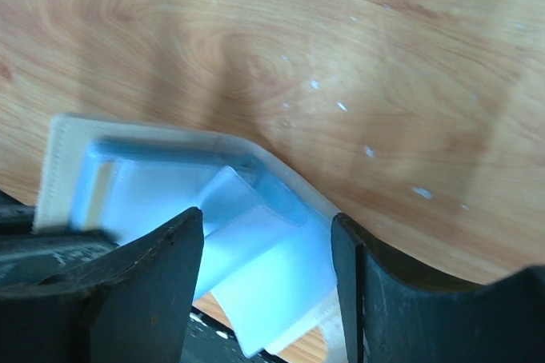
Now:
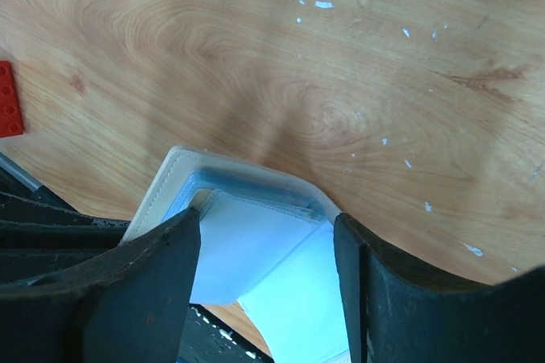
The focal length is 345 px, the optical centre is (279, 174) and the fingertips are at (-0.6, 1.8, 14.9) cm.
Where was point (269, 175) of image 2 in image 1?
[190, 137]
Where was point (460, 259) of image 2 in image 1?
[409, 204]
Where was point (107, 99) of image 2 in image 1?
[36, 84]
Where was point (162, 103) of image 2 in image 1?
[90, 79]
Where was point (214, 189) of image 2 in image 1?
[117, 158]
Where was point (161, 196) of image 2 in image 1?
[62, 175]
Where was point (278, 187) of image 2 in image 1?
[203, 149]
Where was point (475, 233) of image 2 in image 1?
[420, 173]
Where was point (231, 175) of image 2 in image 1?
[140, 141]
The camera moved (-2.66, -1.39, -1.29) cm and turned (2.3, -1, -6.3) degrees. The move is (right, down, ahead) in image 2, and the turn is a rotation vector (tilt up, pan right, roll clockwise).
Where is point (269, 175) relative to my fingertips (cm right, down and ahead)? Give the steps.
Match in image 1: (190, 137)
Lens distortion: small
With the camera's turn undone = (190, 137) rotated by (-2.3, 1, 6.3) degrees = (201, 142)
Disparity in x = 201 - 269 = -68 px
Pixels from centre = 201 - 279 = -78 px
Depth = (focal length × move right - pixels from centre × move ahead) / disparity = (345 × (-2.66) - (-78) × (-1.29)) / (-68) = (-917.7 - 100.62) / (-68) = -1018.32 / (-68) = 15.0 cm
Right of the camera = (x - centre x) × depth / focal length = (269 - 279) × 15.0 / 345 = -0.4 cm
Down from the camera = (y - centre y) × depth / focal length = (175 - 174) × 15.0 / 345 = 0.0 cm
From the fingertips = (right, down, depth) - fingertips = (-0.4, 0.0, 15.0) - (-0.6, 1.8, 14.9) = (0.2, -1.8, 0.1) cm
Between the fingers? maybe
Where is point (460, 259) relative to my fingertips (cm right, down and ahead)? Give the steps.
Match in image 1: (409, 204)
Lens distortion: small
With the camera's turn undone = (409, 204) rotated by (-2.3, 1, 6.3) degrees = (412, 233)
Disparity in x = 412 - 460 = -48 px
Pixels from centre = 412 - 279 = 133 px
Depth = (focal length × move right - pixels from centre × move ahead) / disparity = (345 × (-2.66) - 133 × (-1.29)) / (-48) = (-917.7 - (-171.57)) / (-48) = -746.13 / (-48) = 15.5 cm
Right of the camera = (x - centre x) × depth / focal length = (460 - 279) × 15.5 / 345 = 8.1 cm
Down from the camera = (y - centre y) × depth / focal length = (259 - 174) × 15.5 / 345 = 3.8 cm
From the fingertips = (right, down, depth) - fingertips = (8.1, 3.8, 15.5) - (-0.6, 1.8, 14.9) = (8.7, 2.0, 0.6) cm
Between the fingers? no
